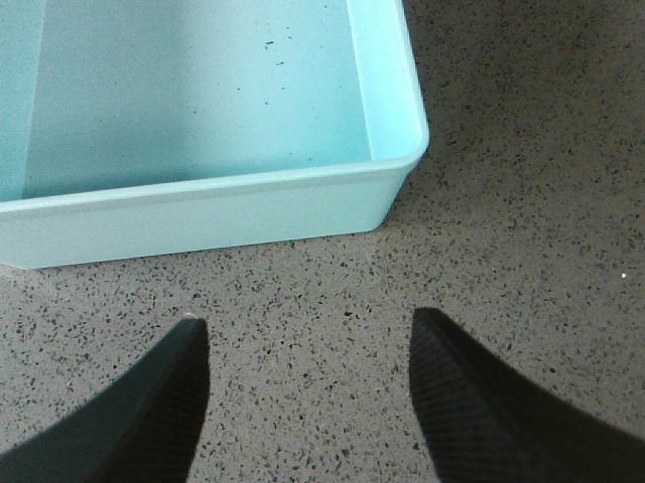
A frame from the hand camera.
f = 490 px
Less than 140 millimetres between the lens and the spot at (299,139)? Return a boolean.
False
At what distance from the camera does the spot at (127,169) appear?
The spot at (127,169) sits about 308 millimetres away.
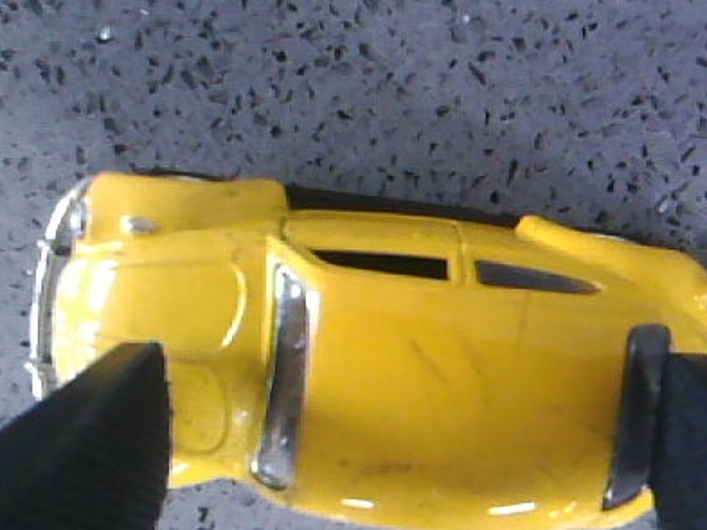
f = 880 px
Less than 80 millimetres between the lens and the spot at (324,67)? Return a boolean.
False
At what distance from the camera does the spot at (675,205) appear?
The spot at (675,205) sits about 148 millimetres away.
